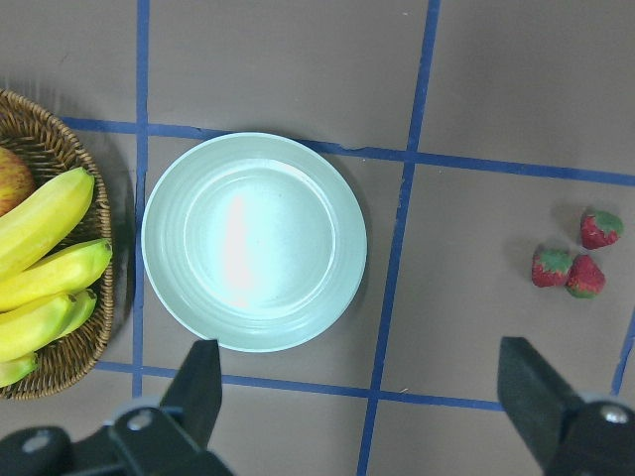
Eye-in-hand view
**i need the depth for the point at (x=148, y=179)
I need it in inches.**
16.5

**Find the distance between the point at (x=342, y=260) and the camera. I need it in inches.**
16.5

**Camera distance of the point at (x=122, y=173) (inches)?**
16.4

**Quick one: depth of the point at (x=324, y=175) (inches)?**
15.6

**Kindly provide the distance between the point at (x=612, y=430) and the point at (x=78, y=307). I need it in inches.**
15.7

**What distance is the point at (x=612, y=430) from the camera at (inches)?**
3.7

